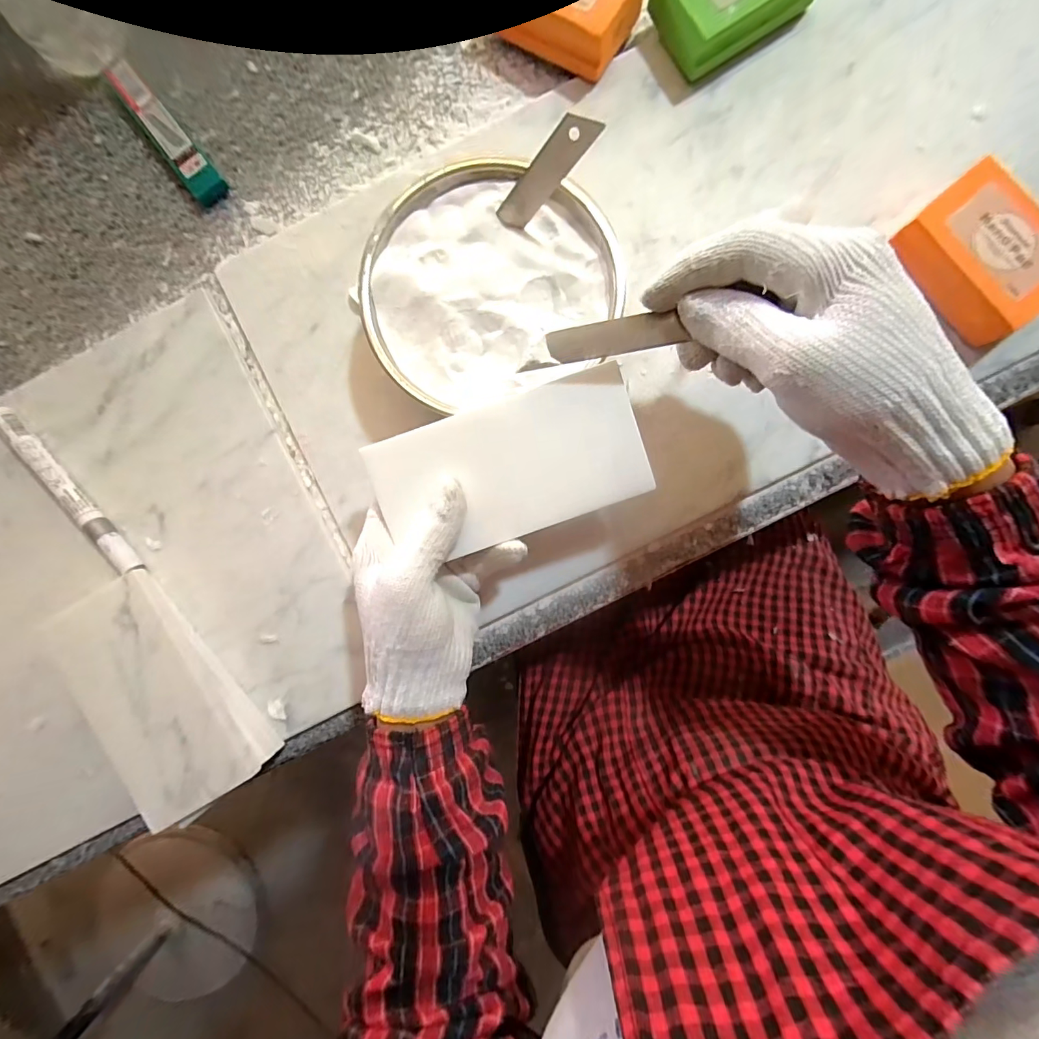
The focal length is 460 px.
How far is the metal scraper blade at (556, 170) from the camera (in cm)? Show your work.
Opposite edges: (588, 118), (506, 226)
Real size ≈ 7.3 cm
Size in the image = √((588 − 506)² + (226 − 118)²) = 136 px
Distance from the camera = focal length × real size / size in the image = 460 × 7.3 / 136 = 24.7 cm
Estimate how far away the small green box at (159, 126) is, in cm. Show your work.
Opposite edges: (113, 65), (218, 202)
Real size ≈ 12.1 cm
Size in the image = √((218 − 113)² + (202 − 65)²) = 173 px
Distance from the camera = focal length × real size / size in the image = 460 × 12.1 / 173 = 32.2 cm
